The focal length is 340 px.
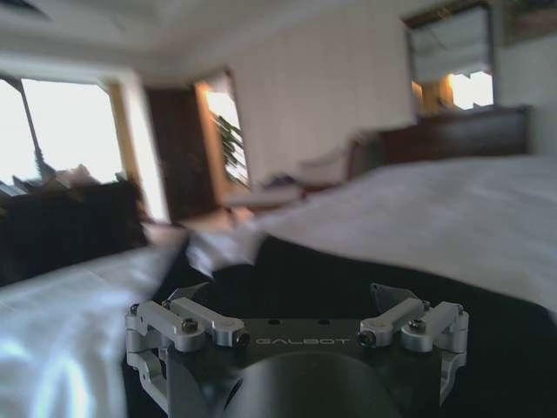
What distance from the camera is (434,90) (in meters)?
3.201

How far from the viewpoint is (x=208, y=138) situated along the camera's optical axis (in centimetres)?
539.9

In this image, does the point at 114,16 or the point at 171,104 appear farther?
the point at 171,104

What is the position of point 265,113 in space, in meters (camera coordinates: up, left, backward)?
(1.285, 0.132, -4.451)

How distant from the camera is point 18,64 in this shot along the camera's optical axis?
368.5 cm

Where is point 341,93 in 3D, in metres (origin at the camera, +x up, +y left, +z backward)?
(1.317, -0.739, -3.783)

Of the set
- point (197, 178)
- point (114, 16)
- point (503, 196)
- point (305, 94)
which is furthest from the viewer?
point (197, 178)

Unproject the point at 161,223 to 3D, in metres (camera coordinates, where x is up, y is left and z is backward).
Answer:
(-0.167, 1.668, -5.003)

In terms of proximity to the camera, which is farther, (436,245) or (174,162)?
(174,162)

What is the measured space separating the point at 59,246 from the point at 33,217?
11.62 inches

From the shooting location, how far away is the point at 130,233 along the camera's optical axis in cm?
327.1

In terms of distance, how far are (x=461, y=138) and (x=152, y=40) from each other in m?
3.668

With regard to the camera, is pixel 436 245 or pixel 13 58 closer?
pixel 436 245

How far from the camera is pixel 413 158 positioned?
3.030 metres

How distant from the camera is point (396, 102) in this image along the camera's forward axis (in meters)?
3.457

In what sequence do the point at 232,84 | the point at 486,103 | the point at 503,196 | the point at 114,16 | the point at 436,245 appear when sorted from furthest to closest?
the point at 232,84
the point at 114,16
the point at 486,103
the point at 503,196
the point at 436,245

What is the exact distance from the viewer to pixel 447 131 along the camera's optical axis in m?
2.831

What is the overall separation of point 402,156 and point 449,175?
7.058 ft

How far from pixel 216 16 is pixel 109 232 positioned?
263.6 cm

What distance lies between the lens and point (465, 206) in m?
0.660

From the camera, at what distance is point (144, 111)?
4.647 metres

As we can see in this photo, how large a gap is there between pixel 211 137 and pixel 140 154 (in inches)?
44.16

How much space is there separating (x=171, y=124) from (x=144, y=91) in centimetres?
55.3
